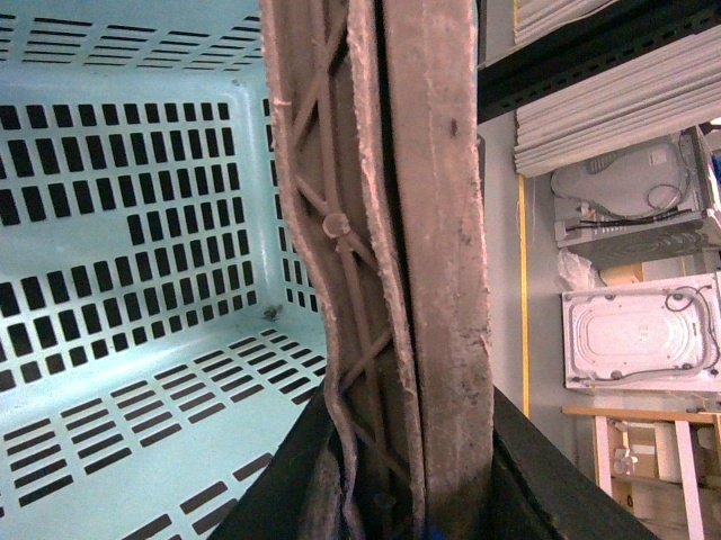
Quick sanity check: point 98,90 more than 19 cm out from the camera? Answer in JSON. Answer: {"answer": true}
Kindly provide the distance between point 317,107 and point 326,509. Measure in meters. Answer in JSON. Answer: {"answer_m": 0.064}
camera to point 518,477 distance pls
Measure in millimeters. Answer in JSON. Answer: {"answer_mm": 67}
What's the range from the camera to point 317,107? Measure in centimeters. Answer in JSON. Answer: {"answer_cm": 7.6}
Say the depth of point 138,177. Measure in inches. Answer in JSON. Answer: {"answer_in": 12.1}
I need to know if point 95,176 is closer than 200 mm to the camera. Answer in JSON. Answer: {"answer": false}
